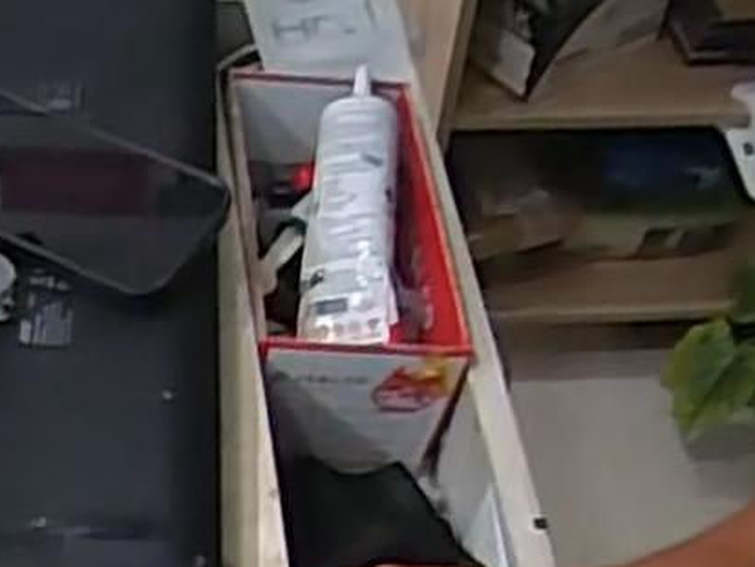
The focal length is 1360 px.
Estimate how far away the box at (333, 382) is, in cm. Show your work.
Edge pixels: (323, 79), (379, 467)
Physical size ≈ 18.3 cm
Size in the image = √((379 − 323)² + (467 − 79)²) = 392 px
Distance = focal length × physical size ÷ size in the image = 1360 × 18.3 ÷ 392 = 63.5 cm
